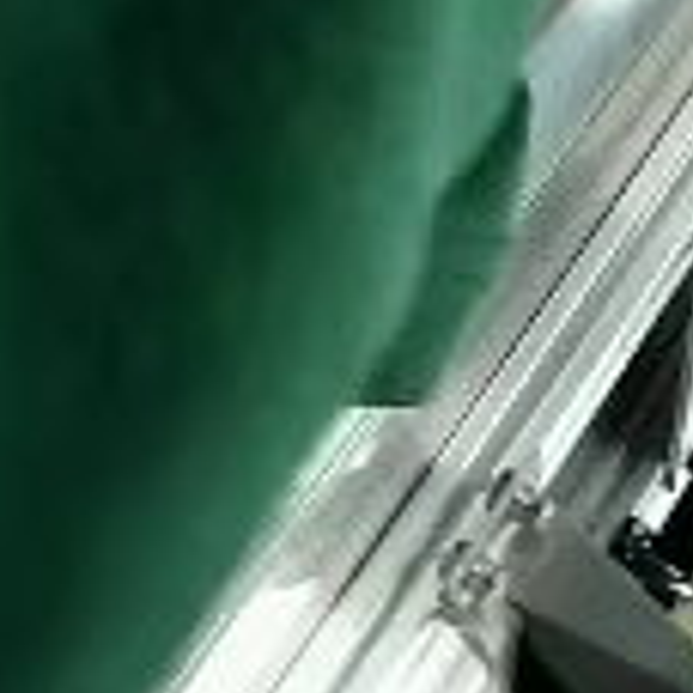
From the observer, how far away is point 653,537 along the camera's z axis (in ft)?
1.574

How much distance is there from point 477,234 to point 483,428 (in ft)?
0.385

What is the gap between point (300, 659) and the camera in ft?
1.026

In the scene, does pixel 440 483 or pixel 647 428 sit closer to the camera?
pixel 440 483

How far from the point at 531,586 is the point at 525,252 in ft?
0.252

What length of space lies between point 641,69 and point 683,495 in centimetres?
24.1

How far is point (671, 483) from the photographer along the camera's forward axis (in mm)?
485

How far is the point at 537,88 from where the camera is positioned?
11.67 inches

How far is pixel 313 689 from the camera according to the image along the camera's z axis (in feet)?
1.031

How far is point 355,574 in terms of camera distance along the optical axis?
1.058 ft

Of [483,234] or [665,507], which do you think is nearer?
[483,234]

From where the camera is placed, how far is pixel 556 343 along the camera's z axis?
0.352 metres

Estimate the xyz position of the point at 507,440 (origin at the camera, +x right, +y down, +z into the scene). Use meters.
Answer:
(0.036, 0.022, 0.338)

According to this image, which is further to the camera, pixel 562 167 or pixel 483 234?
pixel 562 167

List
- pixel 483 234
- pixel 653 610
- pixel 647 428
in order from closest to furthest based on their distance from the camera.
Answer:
pixel 483 234 < pixel 653 610 < pixel 647 428

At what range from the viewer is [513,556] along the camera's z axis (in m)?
0.323

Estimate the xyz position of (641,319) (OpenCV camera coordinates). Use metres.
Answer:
(0.071, -0.006, 0.367)

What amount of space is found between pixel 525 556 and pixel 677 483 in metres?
0.174

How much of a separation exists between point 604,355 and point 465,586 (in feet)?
0.233

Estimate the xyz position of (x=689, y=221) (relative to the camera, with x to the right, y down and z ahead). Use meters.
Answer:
(0.083, -0.030, 0.369)

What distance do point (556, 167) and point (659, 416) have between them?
0.494 ft

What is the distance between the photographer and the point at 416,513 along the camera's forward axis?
1.087 ft

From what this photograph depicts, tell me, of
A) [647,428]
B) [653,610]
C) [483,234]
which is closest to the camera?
[483,234]
